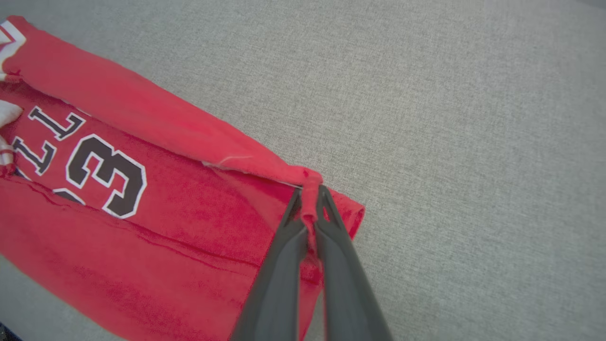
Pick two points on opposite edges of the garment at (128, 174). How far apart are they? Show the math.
Real span ~ 16.7 cm
Edge pixels: (62, 298), (172, 95)
Span in pixels = sqrt((172 - 62)**2 + (298 - 95)**2) = 231 px
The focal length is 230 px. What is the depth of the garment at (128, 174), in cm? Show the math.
Distance = focal length * real span / span in pixels = 230 * 16.7 / 231 = 16.6 cm
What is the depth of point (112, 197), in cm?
17.2
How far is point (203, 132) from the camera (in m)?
0.167
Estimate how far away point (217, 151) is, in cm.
15.9
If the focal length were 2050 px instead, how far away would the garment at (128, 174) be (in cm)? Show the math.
Distance = focal length * real span / span in pixels = 2050 * 16.7 / 231 = 148.2 cm
